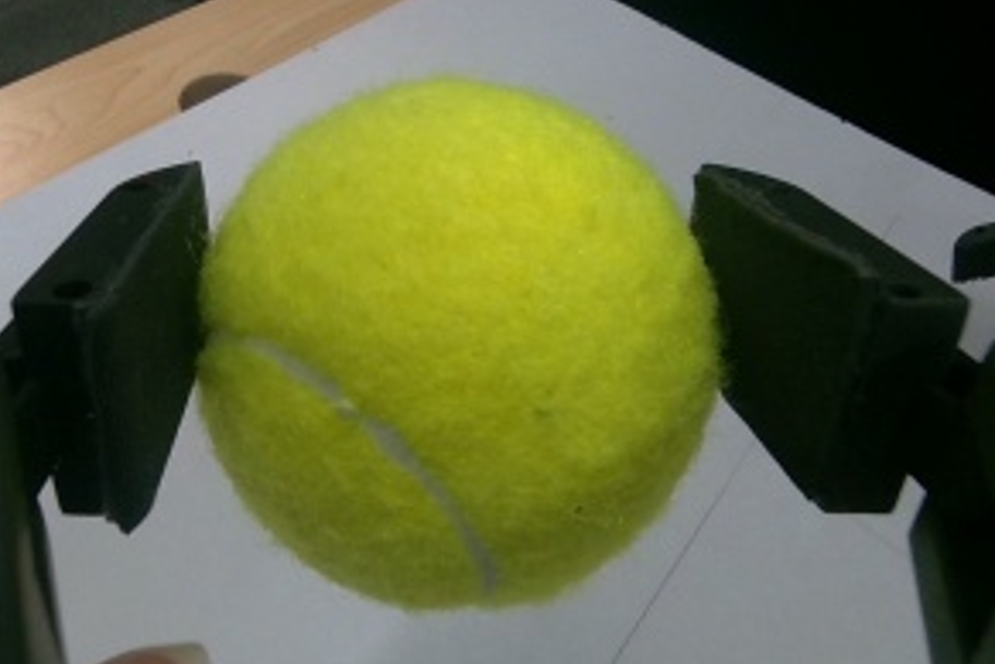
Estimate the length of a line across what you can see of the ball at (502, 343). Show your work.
Real span ≈ 6.7 cm
Edges: (206, 343), (716, 343)
Apparent span = 716 − 206 = 510 px
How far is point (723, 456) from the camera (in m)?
0.288
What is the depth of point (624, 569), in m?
0.254
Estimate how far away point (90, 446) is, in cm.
7.9
